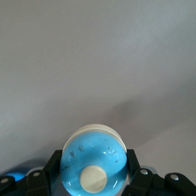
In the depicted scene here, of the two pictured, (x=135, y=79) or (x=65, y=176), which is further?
(x=135, y=79)

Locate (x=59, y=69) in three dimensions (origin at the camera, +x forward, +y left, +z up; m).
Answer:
(0.219, 0.053, 0.039)

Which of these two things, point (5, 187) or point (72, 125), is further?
point (72, 125)

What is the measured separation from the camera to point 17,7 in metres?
0.213

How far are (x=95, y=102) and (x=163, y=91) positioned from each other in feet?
0.315

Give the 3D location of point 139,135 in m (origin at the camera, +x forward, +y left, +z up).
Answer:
(0.223, -0.060, -0.054)

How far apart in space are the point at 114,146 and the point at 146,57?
0.136 metres

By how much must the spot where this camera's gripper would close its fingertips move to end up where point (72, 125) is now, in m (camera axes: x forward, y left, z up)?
(0.063, 0.033, 0.021)

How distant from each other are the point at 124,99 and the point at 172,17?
0.412ft

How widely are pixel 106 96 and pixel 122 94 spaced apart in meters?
0.023

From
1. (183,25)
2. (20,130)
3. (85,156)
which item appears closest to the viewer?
(85,156)

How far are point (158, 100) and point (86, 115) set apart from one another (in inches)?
4.05

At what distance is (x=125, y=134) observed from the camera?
22.4cm

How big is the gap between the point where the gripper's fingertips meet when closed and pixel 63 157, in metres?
0.043

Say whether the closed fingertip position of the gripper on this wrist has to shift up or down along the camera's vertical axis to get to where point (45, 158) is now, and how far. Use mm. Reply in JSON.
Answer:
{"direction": "down", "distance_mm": 29}

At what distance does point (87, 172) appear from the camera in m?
0.115

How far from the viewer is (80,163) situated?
12.0 cm

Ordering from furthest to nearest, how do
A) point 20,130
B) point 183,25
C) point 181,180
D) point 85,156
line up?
point 20,130
point 183,25
point 85,156
point 181,180

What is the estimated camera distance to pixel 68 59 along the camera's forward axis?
0.711ft

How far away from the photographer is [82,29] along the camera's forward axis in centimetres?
21.2

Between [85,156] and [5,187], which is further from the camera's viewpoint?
[85,156]

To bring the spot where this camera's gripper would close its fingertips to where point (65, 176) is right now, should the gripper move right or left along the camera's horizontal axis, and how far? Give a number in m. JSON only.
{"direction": "left", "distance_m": 0.022}

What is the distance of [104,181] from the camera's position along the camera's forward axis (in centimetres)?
11.5

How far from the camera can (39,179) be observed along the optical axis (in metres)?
0.107

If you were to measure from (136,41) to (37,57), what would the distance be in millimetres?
136

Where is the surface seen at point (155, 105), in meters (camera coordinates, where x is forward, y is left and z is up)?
(0.217, -0.080, -0.010)

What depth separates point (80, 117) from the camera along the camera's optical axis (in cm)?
22.5
